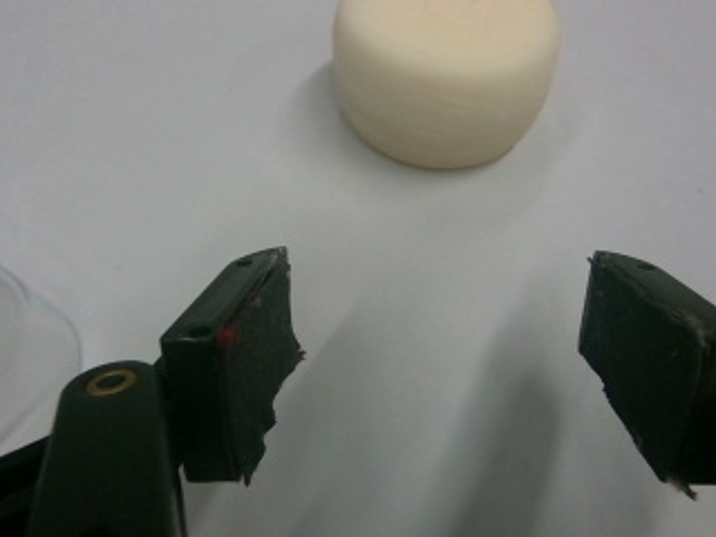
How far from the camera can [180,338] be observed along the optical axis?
2.67 inches

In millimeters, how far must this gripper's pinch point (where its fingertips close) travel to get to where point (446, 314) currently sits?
14

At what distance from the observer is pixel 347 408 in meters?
0.114

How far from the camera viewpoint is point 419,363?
0.119m

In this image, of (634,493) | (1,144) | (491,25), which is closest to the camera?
(634,493)

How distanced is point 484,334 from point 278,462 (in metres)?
0.058

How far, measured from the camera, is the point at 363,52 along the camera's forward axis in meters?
0.124

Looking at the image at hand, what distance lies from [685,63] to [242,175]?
0.168 meters

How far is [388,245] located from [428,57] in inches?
1.96

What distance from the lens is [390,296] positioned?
12.8 cm

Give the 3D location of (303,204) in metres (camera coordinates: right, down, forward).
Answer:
(-0.016, -0.019, 0.144)

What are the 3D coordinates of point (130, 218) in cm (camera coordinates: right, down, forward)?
(-6.5, -1.4, 14.4)

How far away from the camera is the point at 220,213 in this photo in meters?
0.144

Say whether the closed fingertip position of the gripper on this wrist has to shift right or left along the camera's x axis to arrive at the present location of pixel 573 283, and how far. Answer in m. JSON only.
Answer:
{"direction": "right", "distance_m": 0.041}

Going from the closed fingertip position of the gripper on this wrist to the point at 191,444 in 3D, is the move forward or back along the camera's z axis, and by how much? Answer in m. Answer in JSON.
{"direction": "back", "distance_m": 0.041}

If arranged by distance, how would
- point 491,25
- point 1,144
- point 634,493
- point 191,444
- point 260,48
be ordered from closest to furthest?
point 191,444 < point 634,493 < point 491,25 < point 1,144 < point 260,48

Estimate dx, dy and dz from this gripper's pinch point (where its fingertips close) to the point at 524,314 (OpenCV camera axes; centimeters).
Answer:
(2.6, 0.4, 1.2)

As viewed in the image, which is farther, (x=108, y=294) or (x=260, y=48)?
(x=260, y=48)

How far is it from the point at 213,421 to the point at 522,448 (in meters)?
0.072

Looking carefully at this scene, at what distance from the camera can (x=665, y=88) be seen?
0.167 m

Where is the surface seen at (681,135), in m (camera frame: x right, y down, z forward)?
(0.109, -0.045, 0.156)

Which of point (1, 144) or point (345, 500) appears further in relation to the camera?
point (1, 144)

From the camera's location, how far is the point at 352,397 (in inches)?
4.53

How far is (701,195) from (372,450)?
0.126m

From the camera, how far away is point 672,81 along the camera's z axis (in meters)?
0.169
